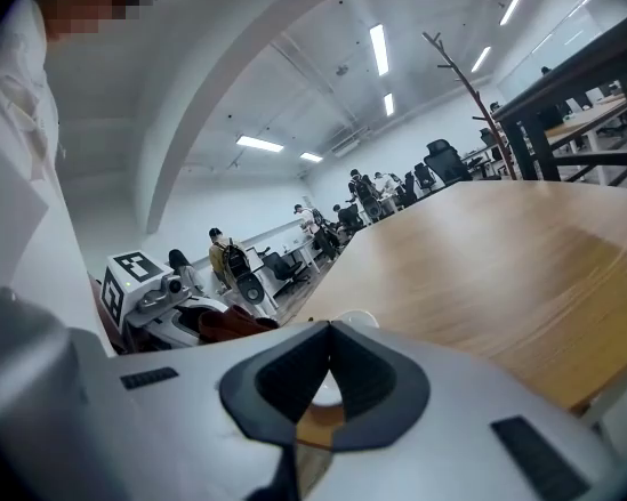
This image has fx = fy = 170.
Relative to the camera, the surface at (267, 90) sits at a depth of 2.27 m.
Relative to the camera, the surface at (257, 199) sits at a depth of 4.41 m.
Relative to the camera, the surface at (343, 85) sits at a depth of 2.79 m.
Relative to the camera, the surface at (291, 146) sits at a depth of 4.27 m.
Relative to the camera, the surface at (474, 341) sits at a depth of 0.12 m.
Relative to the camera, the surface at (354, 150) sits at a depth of 4.79 m.
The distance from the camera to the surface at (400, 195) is 4.12 m.
